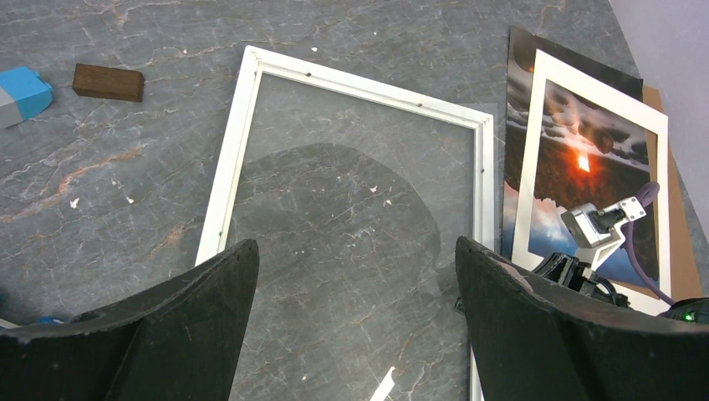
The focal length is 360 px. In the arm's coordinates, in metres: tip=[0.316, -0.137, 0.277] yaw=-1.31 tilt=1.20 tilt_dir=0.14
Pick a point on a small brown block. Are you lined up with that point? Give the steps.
Small brown block: at (104, 83)
Going straight down, the gripper lands at: (287, 288)
Gap right in the image ≈ -0.201 m
Gap up in the image ≈ 0.204 m
Image right, in the arm's axes = (cos(yaw), sin(yaw)) = (cos(-1.31), sin(-1.31)) = (0.258, -0.966)
Image up, in the arm's axes = (-sin(yaw), cos(yaw)) = (0.966, 0.258)
Move = gap right × image right + gap up × image up = -0.201 × (0.258, -0.966) + 0.204 × (0.966, 0.258) = (0.145, 0.247) m
Goal = tip + move = (0.316, -0.137) + (0.145, 0.247) = (0.461, 0.110) m
Distance to move = √(0.145² + 0.247²) = 0.286 m
Lined up (within 0.02 m)? 0.286 ≥ 0.02, so no
